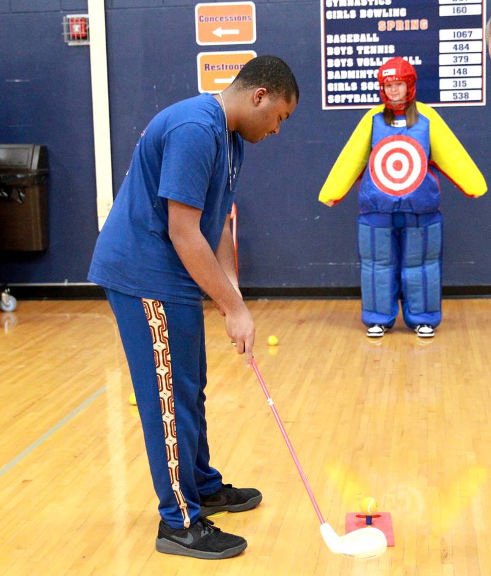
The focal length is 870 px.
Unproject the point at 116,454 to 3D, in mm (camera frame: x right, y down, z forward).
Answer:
(-474, 616, 3211)

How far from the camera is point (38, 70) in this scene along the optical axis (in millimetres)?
6227

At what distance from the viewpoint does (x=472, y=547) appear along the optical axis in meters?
2.42

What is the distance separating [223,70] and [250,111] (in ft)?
13.0

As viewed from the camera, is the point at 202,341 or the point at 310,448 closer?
the point at 202,341

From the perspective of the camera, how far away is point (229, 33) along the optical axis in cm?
602

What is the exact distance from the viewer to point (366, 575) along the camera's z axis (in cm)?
228

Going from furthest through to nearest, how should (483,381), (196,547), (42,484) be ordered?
(483,381) > (42,484) > (196,547)

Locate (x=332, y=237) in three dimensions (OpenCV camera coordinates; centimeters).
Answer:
(62, -36, 616)

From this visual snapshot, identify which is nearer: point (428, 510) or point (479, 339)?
point (428, 510)

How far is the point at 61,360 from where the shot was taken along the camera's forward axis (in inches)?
182

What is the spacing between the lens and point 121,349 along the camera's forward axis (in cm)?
482

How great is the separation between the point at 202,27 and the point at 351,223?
67.2 inches

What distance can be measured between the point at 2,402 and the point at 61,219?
107 inches

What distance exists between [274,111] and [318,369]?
2.28m

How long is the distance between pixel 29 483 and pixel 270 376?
5.12 ft

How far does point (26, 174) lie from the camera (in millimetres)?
6062

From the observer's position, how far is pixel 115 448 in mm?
3275

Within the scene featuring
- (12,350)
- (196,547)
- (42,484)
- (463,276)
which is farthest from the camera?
(463,276)

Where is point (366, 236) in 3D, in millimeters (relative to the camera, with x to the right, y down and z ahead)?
(696, -297, 5023)

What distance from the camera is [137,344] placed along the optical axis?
90.0 inches

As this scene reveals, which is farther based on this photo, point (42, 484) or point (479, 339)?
point (479, 339)

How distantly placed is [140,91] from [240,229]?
1.21 meters
